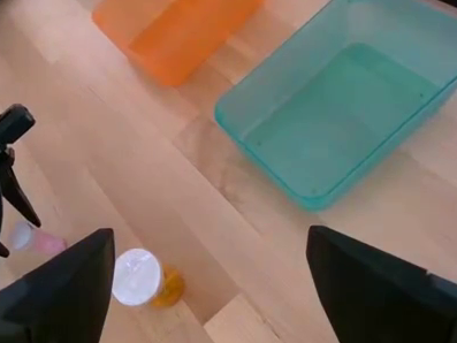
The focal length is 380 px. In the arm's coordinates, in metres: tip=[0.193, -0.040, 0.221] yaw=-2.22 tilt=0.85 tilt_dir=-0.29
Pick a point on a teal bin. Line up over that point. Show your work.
Teal bin: pixel (368, 68)
Going straight down, the gripper lands at: (297, 312)
Gap right in the image ≈ 0.096 m
Gap up in the image ≈ 0.227 m
Image right, in the arm's axes = (cos(yaw), sin(yaw)) = (cos(-2.22), sin(-2.22)) = (-0.605, -0.797)
Image up, in the arm's axes = (-sin(yaw), cos(yaw)) = (0.797, -0.605)
Move = gap right · image right + gap up · image up = 0.096 · (-0.605, -0.797) + 0.227 · (0.797, -0.605) = (0.123, -0.214) m
Target = tip + move = (0.193, -0.040) + (0.123, -0.214) = (0.316, -0.254) m
Length of the move = √(0.123² + (-0.214)²) = 0.247 m
Already lined up (within 0.02 m)? 0.247 ≥ 0.02, so no
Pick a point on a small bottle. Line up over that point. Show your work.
Small bottle: pixel (149, 283)
Going straight down, the gripper lands at: (297, 312)
Gap right in the image ≈ -0.105 m
Gap up in the image ≈ 0.019 m
Image right, in the arm's axes = (cos(yaw), sin(yaw)) = (cos(-2.22), sin(-2.22)) = (-0.605, -0.797)
Image up, in the arm's axes = (-sin(yaw), cos(yaw)) = (0.797, -0.605)
Move = gap right · image right + gap up · image up = -0.105 · (-0.605, -0.797) + 0.019 · (0.797, -0.605) = (0.079, 0.072) m
Target = tip + move = (0.193, -0.040) + (0.079, 0.072) = (0.272, 0.032) m
Length of the move = √(0.079² + 0.072²) = 0.107 m
Already lined up (within 0.02 m)? 0.107 ≥ 0.02, so no
